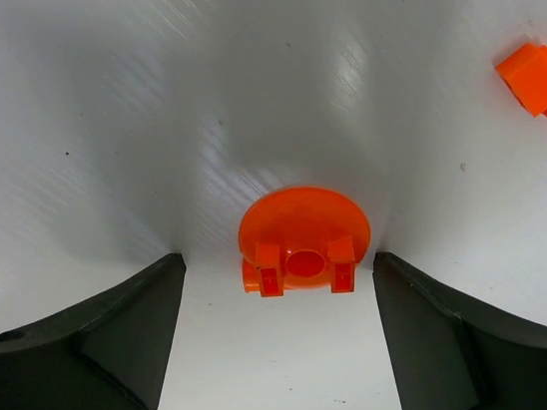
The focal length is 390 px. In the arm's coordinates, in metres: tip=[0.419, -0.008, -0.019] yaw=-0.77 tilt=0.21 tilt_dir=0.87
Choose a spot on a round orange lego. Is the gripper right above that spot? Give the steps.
Round orange lego: at (303, 239)
Spot straight below the gripper: (276, 261)
Error right in the image: about 0.009 m
Error up in the image: about 0.019 m
Image right, in the arm's axes = (cos(yaw), sin(yaw)) = (cos(-0.77), sin(-0.77)) = (0.718, -0.696)
Image up, in the arm's axes = (-sin(yaw), cos(yaw)) = (0.696, 0.718)
Move = error right * image right + error up * image up = 0.009 * (0.718, -0.696) + 0.019 * (0.696, 0.718) = (0.020, 0.007) m
New position = tip + move = (0.419, -0.008) + (0.020, 0.007) = (0.439, -0.001) m
Distance to move = sqrt(0.020^2 + 0.007^2) = 0.021 m
Lined up (within 0.02 m)? 0.021 >= 0.02, so no
